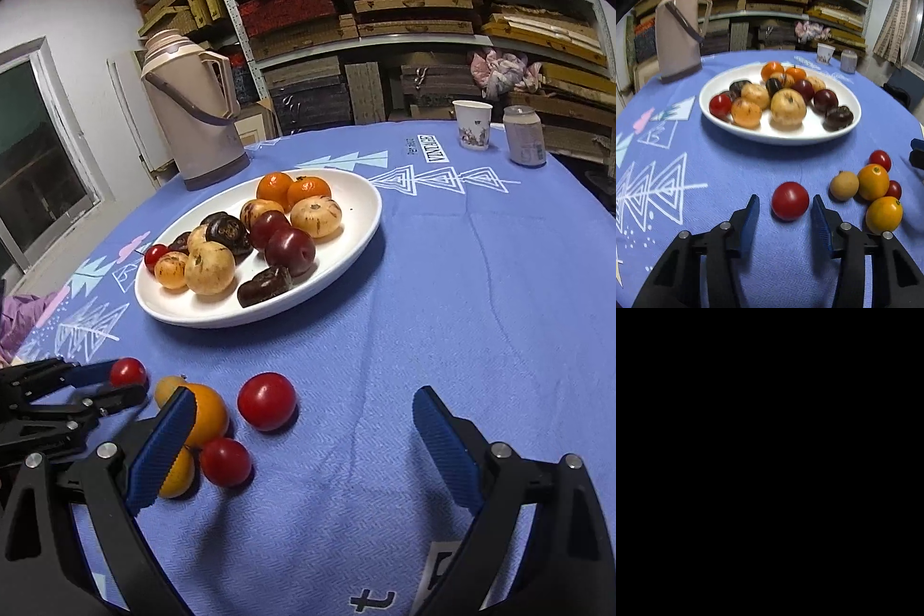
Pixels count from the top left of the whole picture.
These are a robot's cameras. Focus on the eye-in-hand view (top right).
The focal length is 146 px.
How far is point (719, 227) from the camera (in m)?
0.071
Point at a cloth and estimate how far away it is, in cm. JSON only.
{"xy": [729, 166], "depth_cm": 14.8}
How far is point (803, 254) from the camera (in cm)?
10.2
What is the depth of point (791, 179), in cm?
14.8
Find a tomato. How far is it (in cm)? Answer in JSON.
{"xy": [790, 201], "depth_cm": 10.6}
